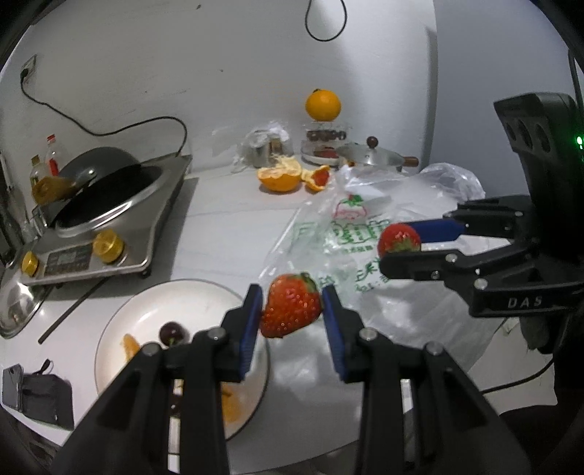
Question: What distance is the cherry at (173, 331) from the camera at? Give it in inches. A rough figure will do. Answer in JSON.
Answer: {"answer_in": 7}

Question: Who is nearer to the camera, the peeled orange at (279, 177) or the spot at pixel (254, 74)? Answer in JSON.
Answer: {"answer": "peeled orange at (279, 177)"}

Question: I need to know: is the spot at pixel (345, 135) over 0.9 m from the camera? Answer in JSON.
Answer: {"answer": false}

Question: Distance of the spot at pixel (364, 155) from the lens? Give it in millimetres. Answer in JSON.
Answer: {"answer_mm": 462}

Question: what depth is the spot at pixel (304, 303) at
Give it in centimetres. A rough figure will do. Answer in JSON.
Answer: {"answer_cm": 11}

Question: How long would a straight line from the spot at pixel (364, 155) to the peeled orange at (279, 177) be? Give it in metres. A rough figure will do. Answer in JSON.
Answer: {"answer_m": 0.20}

